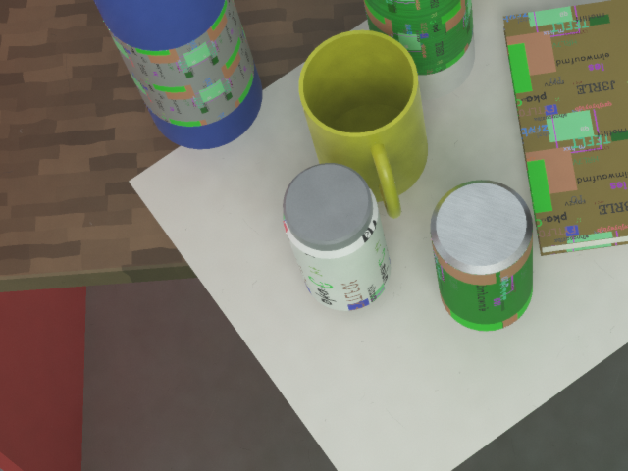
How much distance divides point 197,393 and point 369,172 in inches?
33.82

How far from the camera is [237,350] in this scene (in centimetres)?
193.6

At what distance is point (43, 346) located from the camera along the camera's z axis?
1784 mm

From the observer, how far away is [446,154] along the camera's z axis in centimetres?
117.3

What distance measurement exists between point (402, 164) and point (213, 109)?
0.144 m

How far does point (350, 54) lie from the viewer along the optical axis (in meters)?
1.118

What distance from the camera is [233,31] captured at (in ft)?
3.600

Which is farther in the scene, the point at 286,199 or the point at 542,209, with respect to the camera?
the point at 542,209

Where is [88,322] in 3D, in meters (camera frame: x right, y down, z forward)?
(-0.281, 0.109, 1.976)

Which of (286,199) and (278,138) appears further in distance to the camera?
(278,138)

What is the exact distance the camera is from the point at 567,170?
3.731 ft

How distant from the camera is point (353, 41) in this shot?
1.103m

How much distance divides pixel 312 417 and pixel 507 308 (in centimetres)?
15.7

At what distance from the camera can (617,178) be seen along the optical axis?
1130 mm

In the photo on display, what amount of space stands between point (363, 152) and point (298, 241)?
89mm

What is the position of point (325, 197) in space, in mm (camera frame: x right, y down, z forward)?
(7, -25, 1030)

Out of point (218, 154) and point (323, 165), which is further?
point (218, 154)
